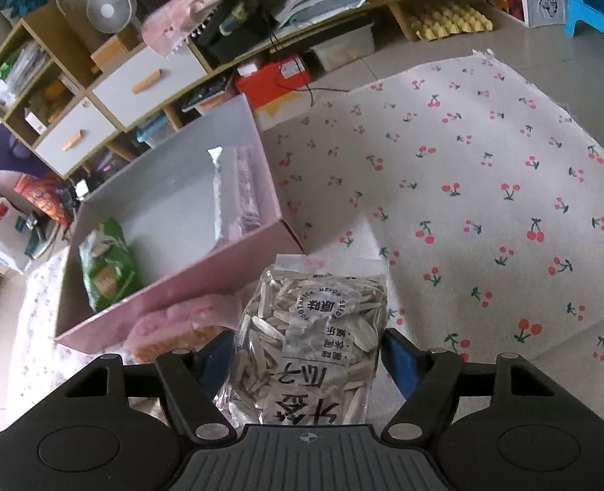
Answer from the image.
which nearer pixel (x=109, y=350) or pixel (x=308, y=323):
Pixel (x=308, y=323).
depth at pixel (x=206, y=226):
29.2 cm.
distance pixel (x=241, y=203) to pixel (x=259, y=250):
5.3 cm.
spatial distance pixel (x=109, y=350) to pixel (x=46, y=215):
160.3 cm.
